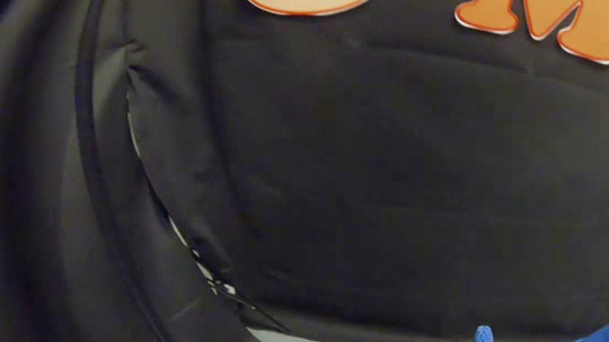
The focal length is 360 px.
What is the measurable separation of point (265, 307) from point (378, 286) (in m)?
0.395

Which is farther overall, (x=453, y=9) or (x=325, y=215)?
(x=325, y=215)

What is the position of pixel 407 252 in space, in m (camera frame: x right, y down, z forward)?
(0.244, 0.224, 0.808)

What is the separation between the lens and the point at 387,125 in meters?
0.665

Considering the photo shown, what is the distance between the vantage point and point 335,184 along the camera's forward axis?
0.764 meters

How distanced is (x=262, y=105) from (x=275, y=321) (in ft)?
2.525

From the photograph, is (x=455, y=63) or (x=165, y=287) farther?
(x=165, y=287)

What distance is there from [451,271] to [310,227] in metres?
0.384

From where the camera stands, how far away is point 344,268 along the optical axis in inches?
34.84

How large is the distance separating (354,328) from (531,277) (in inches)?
22.69

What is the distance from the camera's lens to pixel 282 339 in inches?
42.00

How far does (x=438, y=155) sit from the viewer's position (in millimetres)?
664

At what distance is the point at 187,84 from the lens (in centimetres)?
72.0

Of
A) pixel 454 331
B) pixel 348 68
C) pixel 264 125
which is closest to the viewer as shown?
pixel 348 68

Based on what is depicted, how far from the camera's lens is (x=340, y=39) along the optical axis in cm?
60.6

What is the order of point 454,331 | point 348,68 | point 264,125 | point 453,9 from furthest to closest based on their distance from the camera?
point 454,331 > point 264,125 > point 348,68 > point 453,9

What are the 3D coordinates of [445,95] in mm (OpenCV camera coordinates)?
(247, -165, 603)

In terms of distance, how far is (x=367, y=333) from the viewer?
99.8 centimetres

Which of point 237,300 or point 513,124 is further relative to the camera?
point 237,300

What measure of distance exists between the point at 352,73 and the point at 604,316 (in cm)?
114.2

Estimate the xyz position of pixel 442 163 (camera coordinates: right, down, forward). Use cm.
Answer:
(27.4, -2.0, 67.0)

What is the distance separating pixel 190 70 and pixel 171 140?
171 mm

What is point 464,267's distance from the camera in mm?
789
